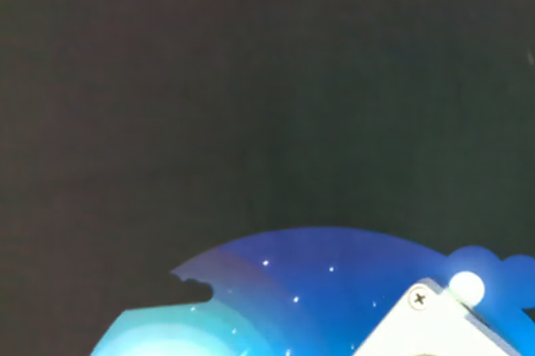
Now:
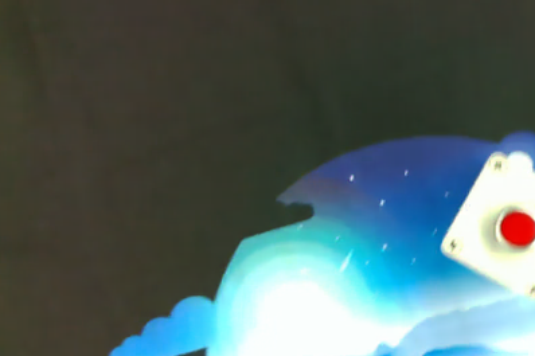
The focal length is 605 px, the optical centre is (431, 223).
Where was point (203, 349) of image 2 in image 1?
out of view
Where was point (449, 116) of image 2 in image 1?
[394, 212]
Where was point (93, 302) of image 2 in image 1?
out of view
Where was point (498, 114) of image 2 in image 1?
[453, 222]
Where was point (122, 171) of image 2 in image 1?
[5, 202]
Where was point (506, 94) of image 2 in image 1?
[467, 200]
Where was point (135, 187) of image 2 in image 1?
[15, 223]
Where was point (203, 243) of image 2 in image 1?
[78, 305]
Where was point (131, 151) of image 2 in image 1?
[18, 180]
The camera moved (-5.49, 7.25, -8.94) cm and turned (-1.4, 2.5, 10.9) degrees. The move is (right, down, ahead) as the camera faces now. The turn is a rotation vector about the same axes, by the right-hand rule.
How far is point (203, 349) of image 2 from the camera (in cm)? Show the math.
Same point in image 1: out of view, so can't triangulate
Depth by eye ≈ 48.5 cm
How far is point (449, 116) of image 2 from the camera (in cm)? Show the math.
Same point in image 1: (394, 212)
Lens distortion: small
Without the rotation = (394, 212) rotated by (1.4, -2.5, -10.9) degrees = (365, 207)
Parallax in y = 207 - 116 = 91 px
Pixels from centre = 207 - 223 = -16 px
Depth = (focal length × move down - pixels from centre × move ahead) / parallax = (605 × 7.25 - (-16) × (-8.94)) / 91 = (4386.25 - 143.04) / 91 = 4243.21 / 91 = 46.6 cm
